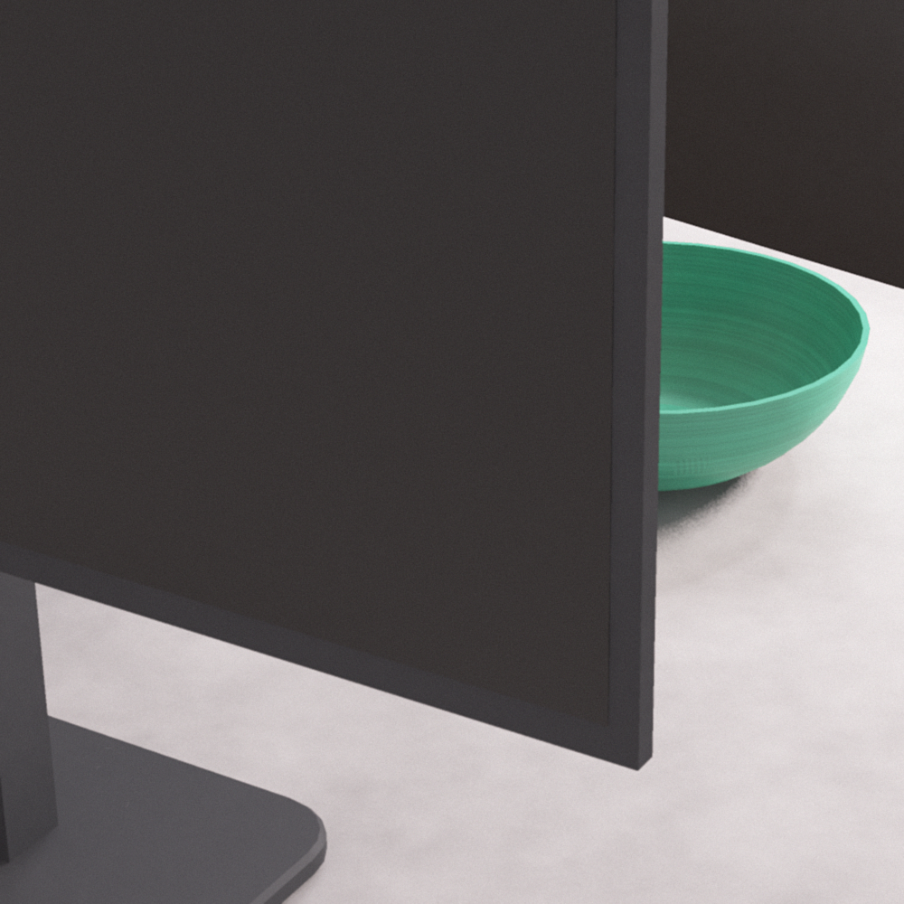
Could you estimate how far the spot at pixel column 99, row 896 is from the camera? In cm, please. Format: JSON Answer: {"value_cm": 86.4}
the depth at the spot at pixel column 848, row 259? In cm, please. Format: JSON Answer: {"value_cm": 161.1}
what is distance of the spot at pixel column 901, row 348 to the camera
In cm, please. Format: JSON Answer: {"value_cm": 126.0}
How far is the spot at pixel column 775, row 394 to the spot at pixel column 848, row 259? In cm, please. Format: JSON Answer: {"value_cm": 44.6}
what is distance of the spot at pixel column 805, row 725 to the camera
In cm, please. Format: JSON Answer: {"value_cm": 96.8}
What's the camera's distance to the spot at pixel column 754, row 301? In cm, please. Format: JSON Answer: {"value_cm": 121.0}
